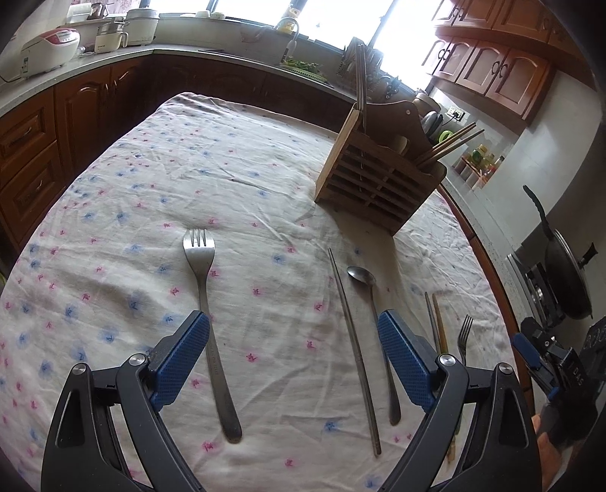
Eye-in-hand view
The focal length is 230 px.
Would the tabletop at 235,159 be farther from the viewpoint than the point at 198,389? Yes
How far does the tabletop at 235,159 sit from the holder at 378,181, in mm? I get 205 mm.
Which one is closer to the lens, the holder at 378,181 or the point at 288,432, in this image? The point at 288,432 is nearer the lens.
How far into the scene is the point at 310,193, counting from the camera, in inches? About 13.0 in.
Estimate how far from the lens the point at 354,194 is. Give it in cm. Looks like 30.9 cm.
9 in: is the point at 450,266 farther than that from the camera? Yes
